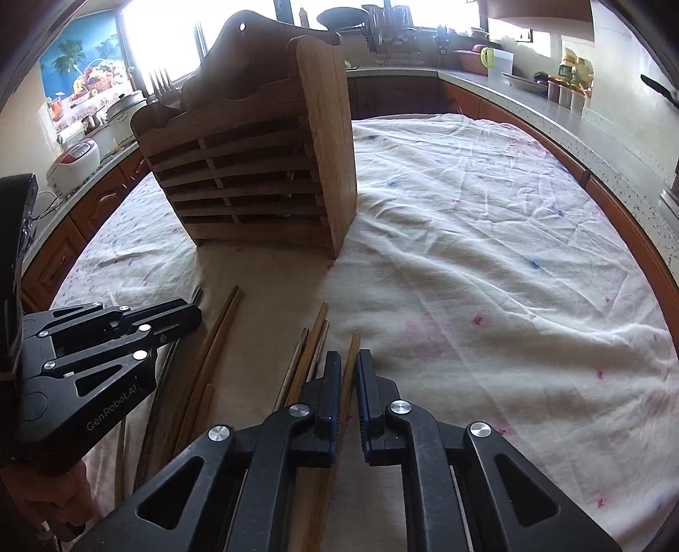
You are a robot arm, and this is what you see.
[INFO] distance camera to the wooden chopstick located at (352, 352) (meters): 0.121
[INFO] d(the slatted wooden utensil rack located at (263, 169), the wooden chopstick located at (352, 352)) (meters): 0.106
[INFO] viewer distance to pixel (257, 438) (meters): 0.068
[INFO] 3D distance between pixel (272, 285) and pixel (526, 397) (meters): 0.155
